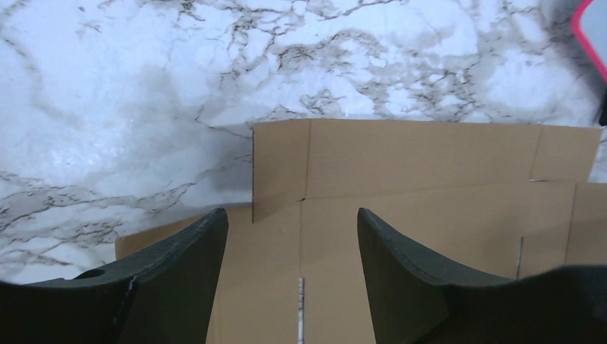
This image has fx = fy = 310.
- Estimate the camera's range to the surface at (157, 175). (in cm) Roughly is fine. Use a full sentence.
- Seen from the camera, the surface at (157, 175) lies at a depth of 19 centimeters.
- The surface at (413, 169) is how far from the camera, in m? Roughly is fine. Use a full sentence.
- Measured from the camera, the surface at (413, 169) is 0.26 meters away.
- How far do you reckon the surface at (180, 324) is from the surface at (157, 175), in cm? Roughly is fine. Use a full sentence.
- Measured in 3D, the distance from the surface at (180, 324) to the surface at (157, 175) is 12 centimeters.
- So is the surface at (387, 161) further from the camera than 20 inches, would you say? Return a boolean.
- false
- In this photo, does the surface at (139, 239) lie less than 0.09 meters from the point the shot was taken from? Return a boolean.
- false
